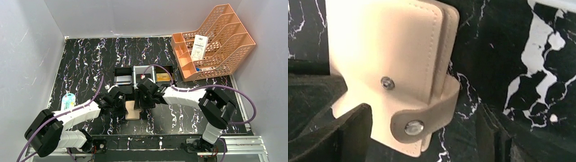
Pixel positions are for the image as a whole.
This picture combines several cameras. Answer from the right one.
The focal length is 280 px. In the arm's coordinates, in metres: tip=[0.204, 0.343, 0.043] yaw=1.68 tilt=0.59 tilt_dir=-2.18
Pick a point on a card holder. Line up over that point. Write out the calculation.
Card holder: at (388, 45)
Going straight down, the gripper lands at: (423, 108)
Offset right in the image ≈ -0.025 m
Offset up in the image ≈ 0.028 m
Image right, in the arm's axes = (cos(yaw), sin(yaw)) = (cos(1.68), sin(1.68)) = (-0.109, 0.994)
Image up, in the arm's axes = (-sin(yaw), cos(yaw)) = (-0.994, -0.109)
Move = offset right · image right + offset up · image up = -0.025 · (-0.109, 0.994) + 0.028 · (-0.994, -0.109) = (-0.025, -0.028) m
New position = tip + move = (0.204, 0.343) + (-0.025, -0.028) = (0.179, 0.315) m
Length of the move = √((-0.025)² + (-0.028)²) = 0.038 m
Already lined up (within 0.02 m)? 0.038 ≥ 0.02, so no
